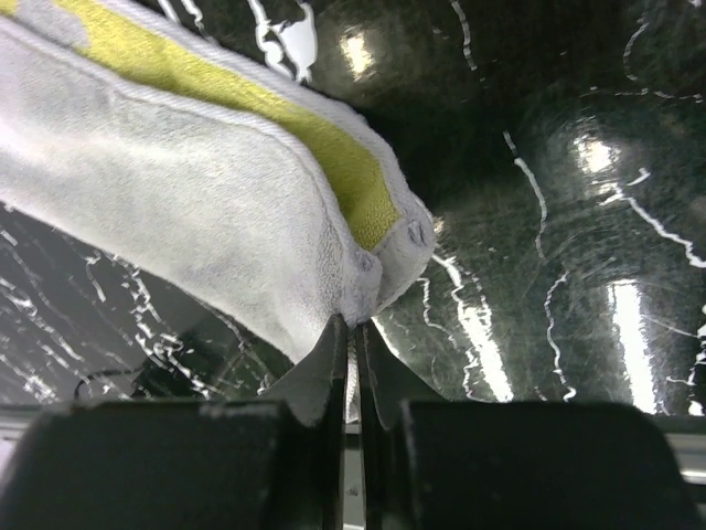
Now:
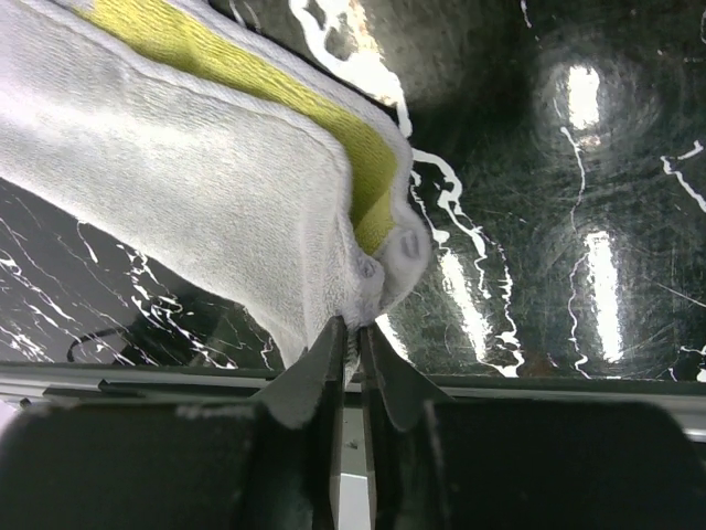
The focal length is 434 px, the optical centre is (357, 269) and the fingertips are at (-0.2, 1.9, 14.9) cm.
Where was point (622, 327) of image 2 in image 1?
[605, 357]
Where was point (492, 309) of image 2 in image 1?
[474, 341]
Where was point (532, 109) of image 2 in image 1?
[485, 143]
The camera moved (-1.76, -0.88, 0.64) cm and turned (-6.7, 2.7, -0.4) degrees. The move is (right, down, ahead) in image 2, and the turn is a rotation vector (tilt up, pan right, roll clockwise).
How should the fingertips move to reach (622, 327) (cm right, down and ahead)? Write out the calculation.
Match in image 1: (605, 357)
Lens distortion: small
Corrected for the turn = (605, 357) rotated by (6.7, -2.7, 0.4) degrees = (574, 305)
Shift in x = 574 - 622 = -48 px
Pixels from centre = 574 - 357 = 217 px
Depth = (focal length × move right - pixels from centre × move ahead) / shift = (434 × (-1.76) - 217 × 0.64) / (-48) = (-763.84 - 138.88) / (-48) = -902.72 / (-48) = 18.8 cm
Right of the camera ≈ 11.7 cm
Down from the camera ≈ 2.5 cm
From the fingertips = (right, down, depth) - fingertips = (11.7, 2.5, 18.8) - (-0.2, 1.9, 14.9) = (11.9, 0.6, 3.9) cm
Would the fingertips close on that exact spot? no
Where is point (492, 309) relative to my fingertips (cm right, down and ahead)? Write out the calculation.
Match in image 1: (474, 341)
Lens distortion: small
Corrected for the turn = (474, 341) rotated by (6.7, -2.7, 0.4) degrees = (451, 290)
Shift in x = 451 - 492 = -41 px
Pixels from centre = 451 - 357 = 94 px
Depth = (focal length × move right - pixels from centre × move ahead) / shift = (434 × (-1.76) - 94 × 0.64) / (-41) = (-763.84 - 60.16) / (-41) = -824 / (-41) = 20.1 cm
Right of the camera = (x - centre x) × depth / focal length = (492 - 357) × 20.1 / 434 = 6.3 cm
Down from the camera = (y - centre y) × depth / focal length = (309 - 269) × 20.1 / 434 = 1.9 cm
From the fingertips = (right, down, depth) - fingertips = (6.3, 1.9, 20.1) - (-0.2, 1.9, 14.9) = (6.5, 0.0, 5.2) cm
Would the fingertips close on that exact spot? no
